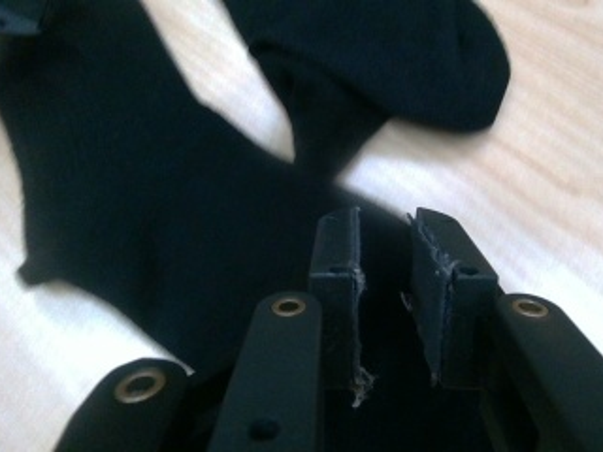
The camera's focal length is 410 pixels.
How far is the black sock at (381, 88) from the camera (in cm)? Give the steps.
Actual size ≈ 9.9 cm
Opposite edges: (274, 88), (504, 88)
Apparent size = 504 − 274 = 230 px
Depth = focal length × actual size ÷ apparent size = 410 × 9.9 ÷ 230 = 17.6 cm
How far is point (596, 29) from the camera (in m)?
0.193
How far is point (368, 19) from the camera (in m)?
0.183
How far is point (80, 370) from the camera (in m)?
0.137
